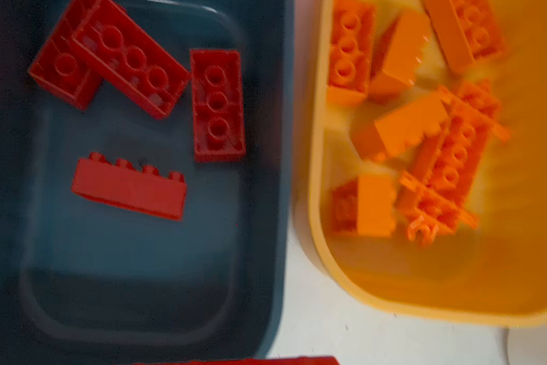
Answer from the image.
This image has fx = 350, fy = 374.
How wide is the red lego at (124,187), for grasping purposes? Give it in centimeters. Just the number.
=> 2.2
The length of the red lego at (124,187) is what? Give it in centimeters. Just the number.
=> 6.4
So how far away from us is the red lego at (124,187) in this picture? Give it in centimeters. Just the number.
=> 20.2
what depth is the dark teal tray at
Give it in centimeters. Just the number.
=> 22.2
